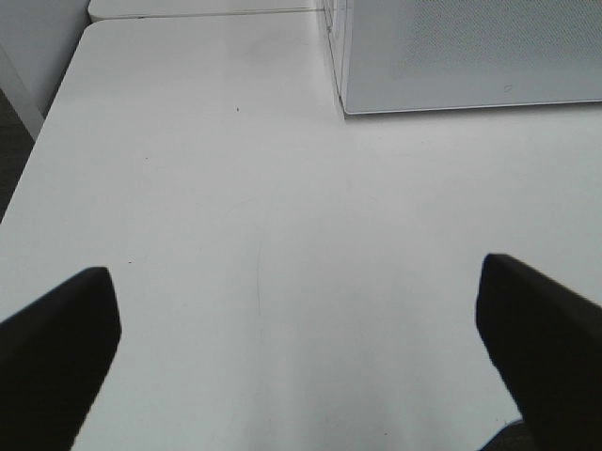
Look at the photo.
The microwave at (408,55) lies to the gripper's right.
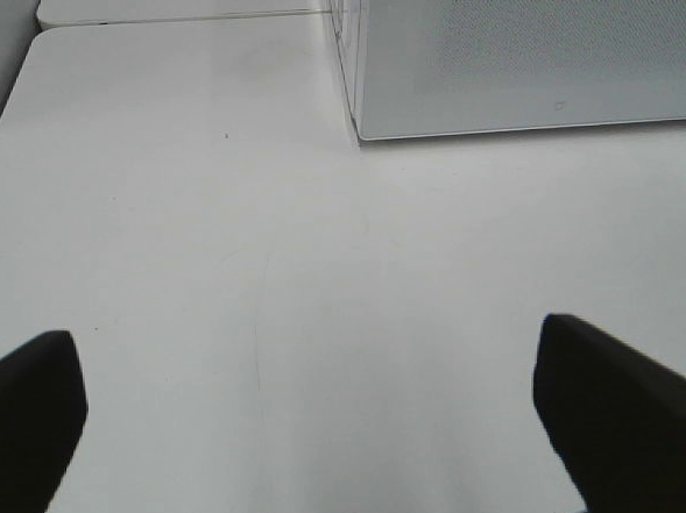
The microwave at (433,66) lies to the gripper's right.
